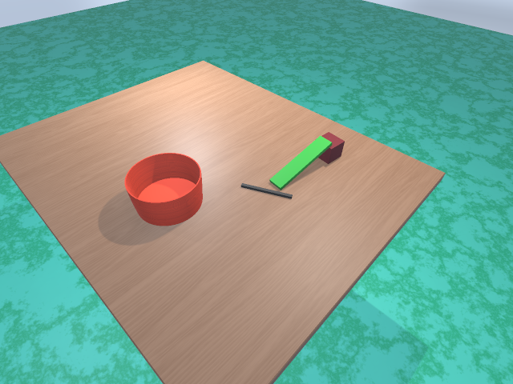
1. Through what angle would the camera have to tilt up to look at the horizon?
45°
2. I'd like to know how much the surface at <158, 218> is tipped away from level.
85°
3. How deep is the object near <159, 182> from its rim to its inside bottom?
3.1 inches
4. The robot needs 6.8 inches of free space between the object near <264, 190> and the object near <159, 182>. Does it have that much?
no
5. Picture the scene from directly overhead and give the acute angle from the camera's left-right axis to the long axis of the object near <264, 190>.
18°
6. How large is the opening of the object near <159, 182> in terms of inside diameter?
6.6 inches
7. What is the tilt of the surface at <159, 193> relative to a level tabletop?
0°
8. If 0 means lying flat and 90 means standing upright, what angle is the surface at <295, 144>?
0°
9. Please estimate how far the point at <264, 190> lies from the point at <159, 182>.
10.7 inches
